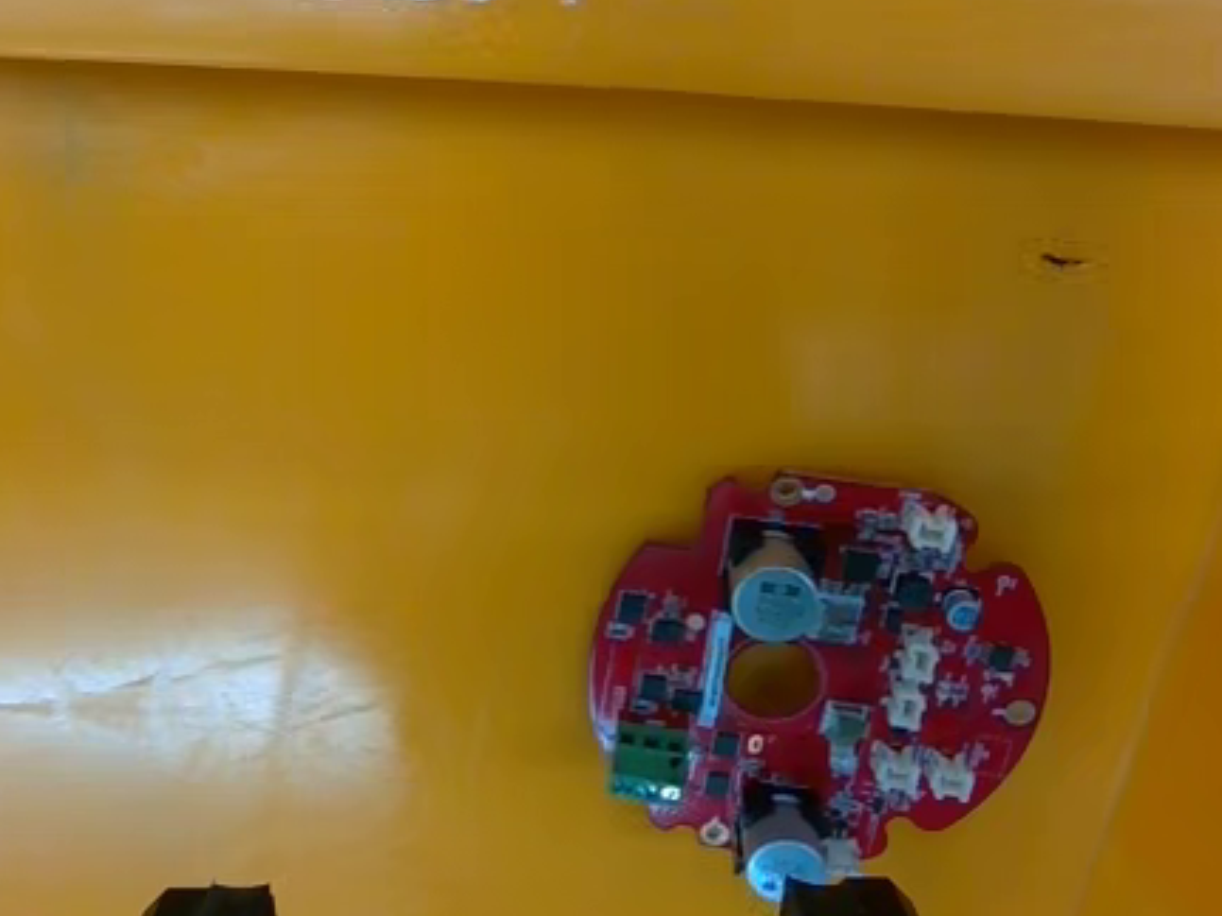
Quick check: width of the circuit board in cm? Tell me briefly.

About 9.0cm.

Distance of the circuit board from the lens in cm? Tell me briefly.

21.6cm, roughly.

